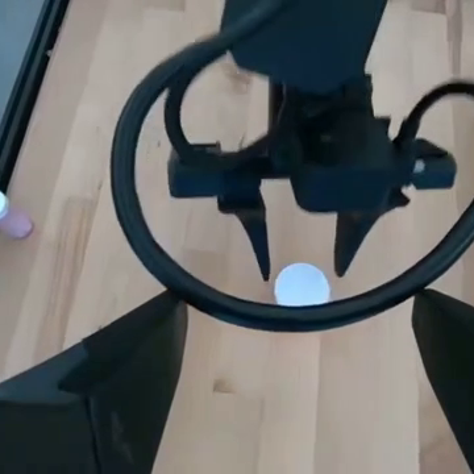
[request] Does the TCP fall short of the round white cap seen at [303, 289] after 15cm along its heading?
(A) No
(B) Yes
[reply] (B) Yes
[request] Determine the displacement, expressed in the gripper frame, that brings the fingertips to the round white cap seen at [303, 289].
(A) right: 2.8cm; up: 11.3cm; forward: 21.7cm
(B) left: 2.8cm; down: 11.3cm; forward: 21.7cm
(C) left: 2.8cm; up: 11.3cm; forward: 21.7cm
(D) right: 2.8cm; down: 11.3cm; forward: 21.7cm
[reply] (D) right: 2.8cm; down: 11.3cm; forward: 21.7cm
